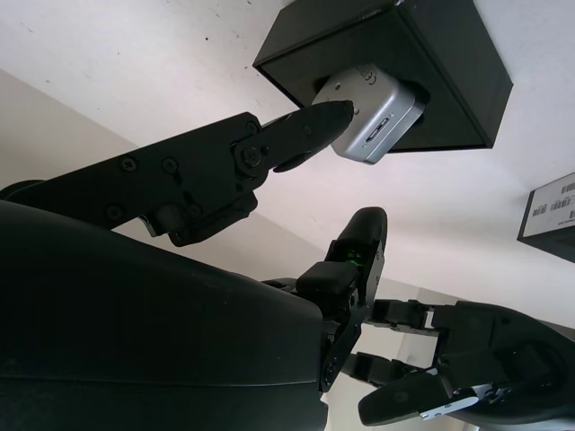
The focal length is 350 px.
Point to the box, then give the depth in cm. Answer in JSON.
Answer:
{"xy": [448, 66], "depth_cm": 12.9}

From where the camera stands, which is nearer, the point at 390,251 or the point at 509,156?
the point at 509,156

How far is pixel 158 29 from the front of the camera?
0.25 metres

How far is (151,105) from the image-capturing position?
41.2 cm

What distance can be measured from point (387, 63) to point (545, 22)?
0.06 meters

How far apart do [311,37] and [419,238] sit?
0.39m

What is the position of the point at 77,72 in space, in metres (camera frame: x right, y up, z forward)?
(-0.254, 0.170, 0.410)

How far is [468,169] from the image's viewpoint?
260mm

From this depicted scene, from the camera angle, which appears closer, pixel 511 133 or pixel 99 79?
pixel 511 133

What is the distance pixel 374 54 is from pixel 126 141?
0.62 metres

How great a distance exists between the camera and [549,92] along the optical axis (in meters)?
0.17

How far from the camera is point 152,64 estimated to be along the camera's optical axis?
30.9 centimetres

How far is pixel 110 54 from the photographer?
1.071ft

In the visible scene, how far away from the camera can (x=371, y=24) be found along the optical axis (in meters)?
0.12

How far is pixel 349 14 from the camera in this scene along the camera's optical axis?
12.5cm

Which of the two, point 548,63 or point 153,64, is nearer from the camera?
point 548,63

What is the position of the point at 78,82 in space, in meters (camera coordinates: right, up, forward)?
(-0.275, 0.171, 0.445)

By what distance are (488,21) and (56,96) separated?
2.074ft
